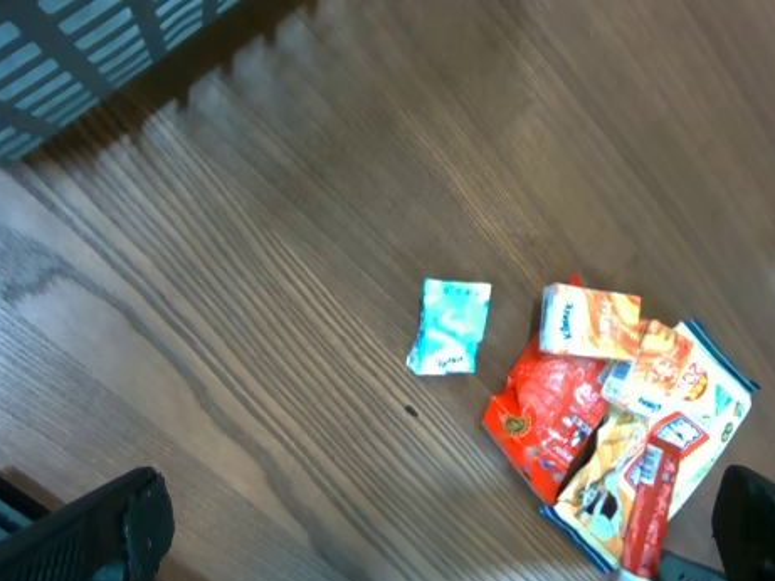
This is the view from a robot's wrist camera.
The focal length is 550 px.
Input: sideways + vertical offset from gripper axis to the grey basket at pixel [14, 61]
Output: 162 mm to the left / 65 mm up
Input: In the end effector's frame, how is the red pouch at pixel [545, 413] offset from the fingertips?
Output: 81 mm to the right / 196 mm down / 280 mm forward
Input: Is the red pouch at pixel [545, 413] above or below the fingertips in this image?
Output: above
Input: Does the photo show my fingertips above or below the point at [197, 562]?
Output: above
